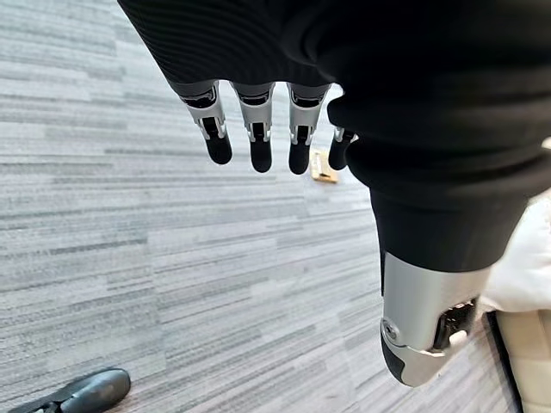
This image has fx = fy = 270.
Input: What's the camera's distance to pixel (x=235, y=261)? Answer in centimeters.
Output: 67.2cm
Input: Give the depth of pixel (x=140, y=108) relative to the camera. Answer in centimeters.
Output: 64.8cm
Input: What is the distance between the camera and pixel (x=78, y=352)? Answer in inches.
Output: 18.9in
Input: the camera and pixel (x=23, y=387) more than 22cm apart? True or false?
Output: True
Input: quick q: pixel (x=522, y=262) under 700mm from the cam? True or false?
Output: False
